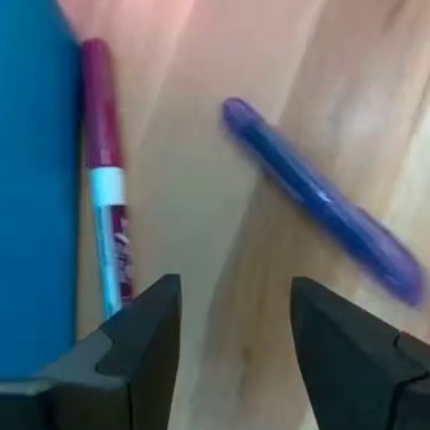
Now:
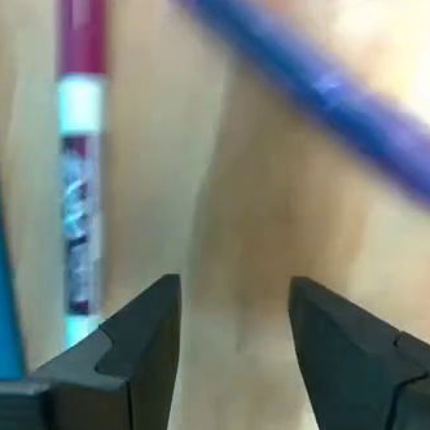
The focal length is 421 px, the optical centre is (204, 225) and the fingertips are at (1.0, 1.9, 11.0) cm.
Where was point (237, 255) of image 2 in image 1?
[247, 321]
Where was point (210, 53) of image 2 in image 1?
[243, 169]
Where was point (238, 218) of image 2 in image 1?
[251, 293]
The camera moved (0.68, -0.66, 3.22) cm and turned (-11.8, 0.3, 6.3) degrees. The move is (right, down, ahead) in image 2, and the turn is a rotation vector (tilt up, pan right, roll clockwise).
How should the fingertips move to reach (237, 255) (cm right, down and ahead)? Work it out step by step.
Match in image 1: (247, 321)
Lens distortion: small
Corrected for the turn = (247, 321) rotated by (11.8, -0.3, -6.3) degrees = (249, 228)
Shift in y = 228 - 255 = -27 px
Pixels from centre = 228 - 225 = 3 px
Depth = (focal length * move down - pixels from centre * move ahead) / shift = (421 * (-0.66) - 3 * 3.22) / (-27) = (-277.86 - 9.66) / (-27) = -287.52 / (-27) = 10.6 cm
Right of the camera = (x - centre x) * depth / focal length = (237 - 204) * 10.6 / 421 = 0.8 cm
Down from the camera = (y - centre y) * depth / focal length = (255 - 225) * 10.6 / 421 = 0.8 cm
From the fingertips = (right, down, depth) - fingertips = (0.8, 0.8, 10.6) - (1.0, 1.9, 11.0) = (-0.2, -1.1, -0.4) cm
Between the fingers? maybe
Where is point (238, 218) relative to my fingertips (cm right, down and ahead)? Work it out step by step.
Match in image 1: (251, 293)
Lens distortion: small
Corrected for the turn = (251, 293) rotated by (11.8, -0.3, -6.3) degrees = (251, 200)
Shift in y = 200 - 218 = -18 px
Pixels from centre = 200 - 225 = -25 px
Depth = (focal length * move down - pixels from centre * move ahead) / shift = (421 * (-0.66) - (-25) * 3.22) / (-18) = (-277.86 - (-80.5)) / (-18) = -197.36 / (-18) = 11.0 cm
Right of the camera = (x - centre x) * depth / focal length = (238 - 204) * 11.0 / 421 = 0.9 cm
Down from the camera = (y - centre y) * depth / focal length = (218 - 225) * 11.0 / 421 = -0.2 cm
From the fingertips = (right, down, depth) - fingertips = (0.9, -0.2, 11.0) - (1.0, 1.9, 11.0) = (-0.1, -2.1, 0.0) cm
Between the fingers? no
